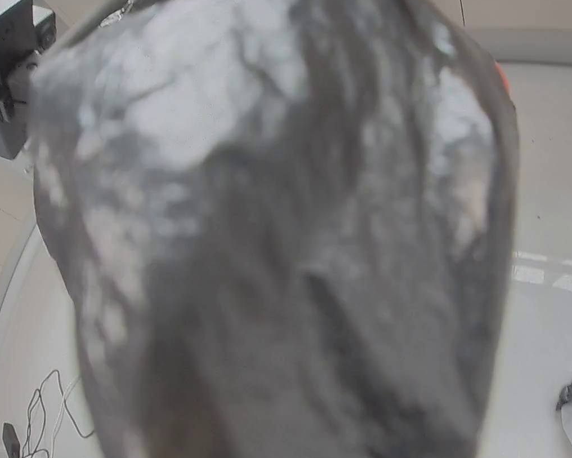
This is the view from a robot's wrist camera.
(1) I'm trying to tell which is farther from the camera, the point at (x=476, y=23) or the point at (x=523, y=263).
Solution: The point at (x=476, y=23).
(2) Can you tell how far the point at (x=539, y=330) is from the camera?
Solution: 250 millimetres.
(3) between the point at (x=533, y=0) and the point at (x=518, y=430) which is further from camera
Solution: The point at (x=533, y=0).
(4) Between the point at (x=530, y=65) and the point at (x=509, y=333), which is nearer the lens?
Solution: The point at (x=509, y=333).
(5) How far is the point at (x=533, y=0) away from the point at (x=523, y=263)?
Solution: 434 millimetres.
(6) What's the length of the vector from the point at (x=476, y=23) to the point at (x=518, y=430)?
Solution: 634 millimetres.
(7) How far do you reckon the point at (x=539, y=330) is from the point at (x=530, y=65)?
Solution: 532 millimetres.
